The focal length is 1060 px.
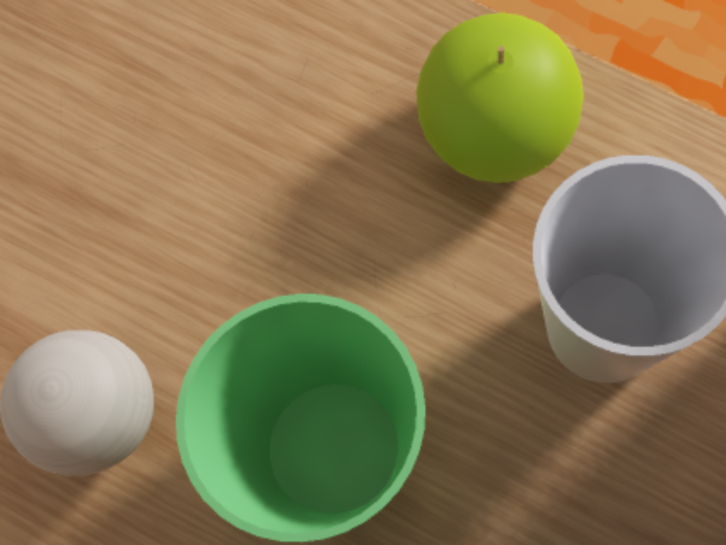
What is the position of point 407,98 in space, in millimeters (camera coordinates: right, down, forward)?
(21, -83, 506)

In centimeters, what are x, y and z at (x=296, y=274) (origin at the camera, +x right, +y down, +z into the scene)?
(-3.0, 0.1, 48.6)

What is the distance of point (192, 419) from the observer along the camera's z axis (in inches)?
15.09

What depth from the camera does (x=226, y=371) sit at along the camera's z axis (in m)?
0.402

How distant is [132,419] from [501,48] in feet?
0.687

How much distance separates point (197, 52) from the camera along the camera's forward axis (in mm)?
525

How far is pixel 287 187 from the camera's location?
499 mm

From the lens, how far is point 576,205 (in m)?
0.393

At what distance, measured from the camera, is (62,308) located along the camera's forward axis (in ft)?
1.617

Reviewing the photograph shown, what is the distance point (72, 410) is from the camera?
1.370ft

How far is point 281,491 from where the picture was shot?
44.9cm
